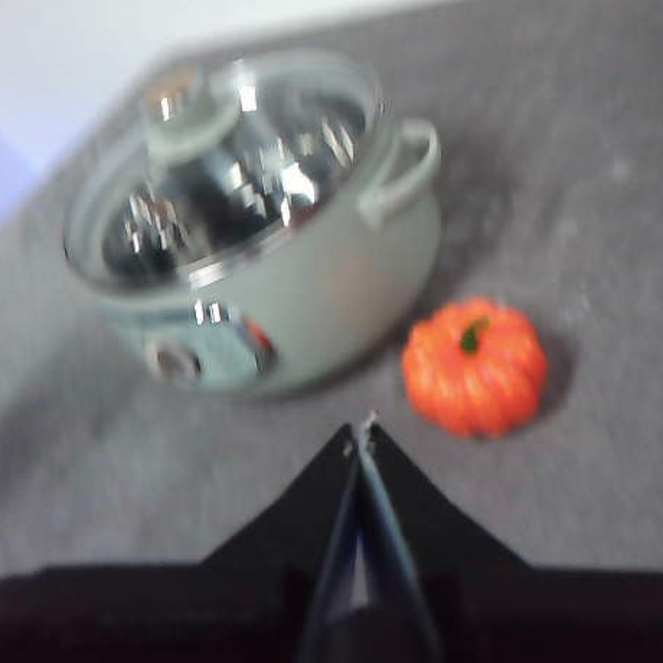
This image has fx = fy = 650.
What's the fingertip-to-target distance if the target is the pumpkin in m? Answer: 0.229m.
